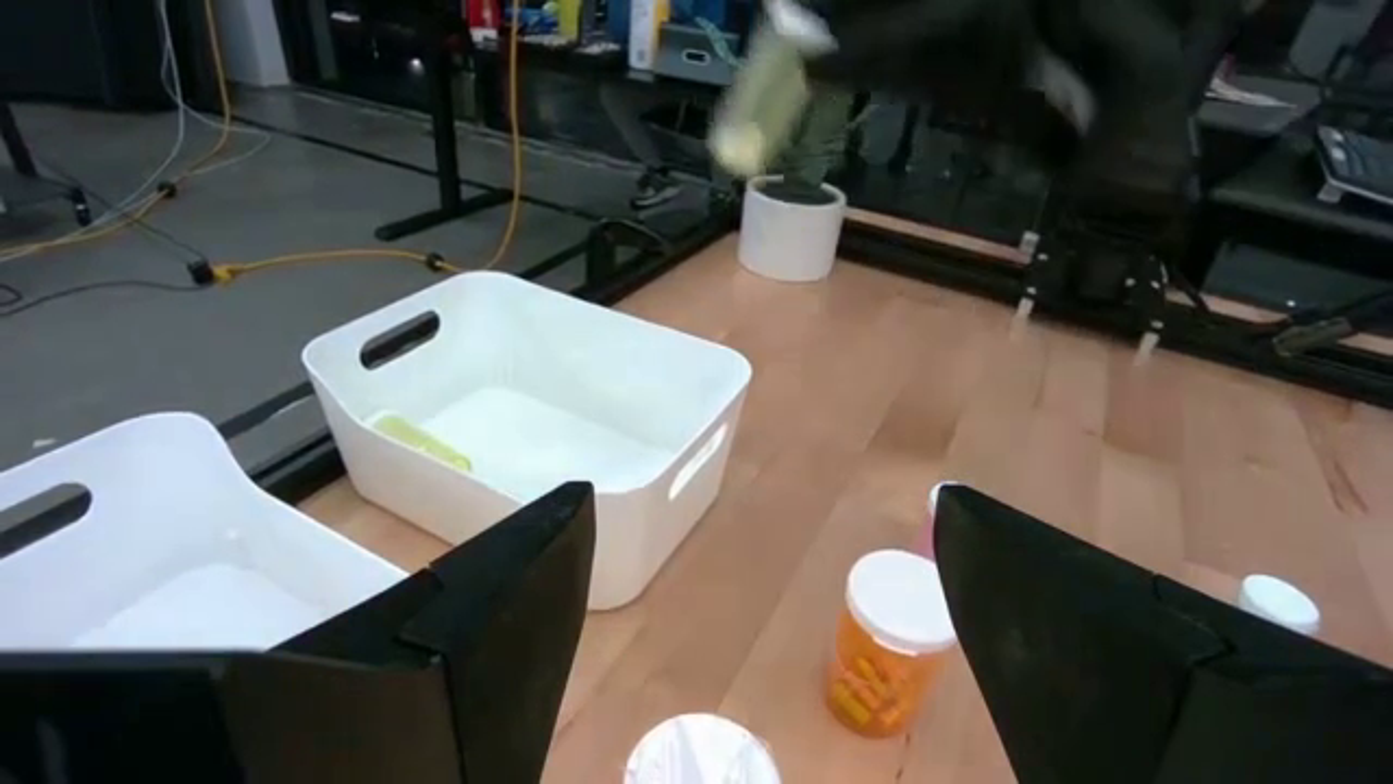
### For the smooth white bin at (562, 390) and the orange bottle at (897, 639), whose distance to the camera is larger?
The smooth white bin sits farther back.

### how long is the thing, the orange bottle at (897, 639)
I'd guess 7.6 centimetres.

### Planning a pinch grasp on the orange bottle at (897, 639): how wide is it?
4.1 centimetres wide.

